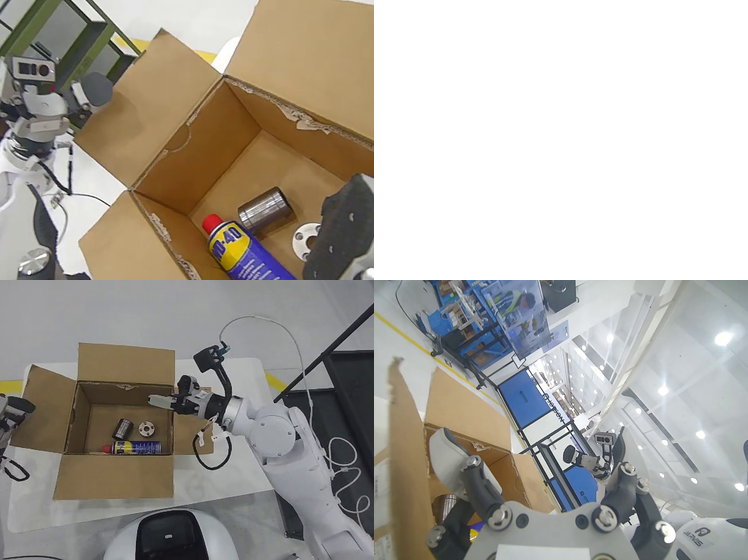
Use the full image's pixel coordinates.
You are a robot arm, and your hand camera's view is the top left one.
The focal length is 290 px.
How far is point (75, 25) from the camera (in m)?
1.710
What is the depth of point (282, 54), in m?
0.353
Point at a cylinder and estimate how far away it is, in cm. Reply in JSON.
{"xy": [266, 215], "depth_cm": 42.8}
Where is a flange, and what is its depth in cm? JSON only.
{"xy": [305, 235], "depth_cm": 40.3}
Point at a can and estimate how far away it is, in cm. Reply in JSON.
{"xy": [257, 277], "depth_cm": 38.0}
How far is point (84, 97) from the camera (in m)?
0.397
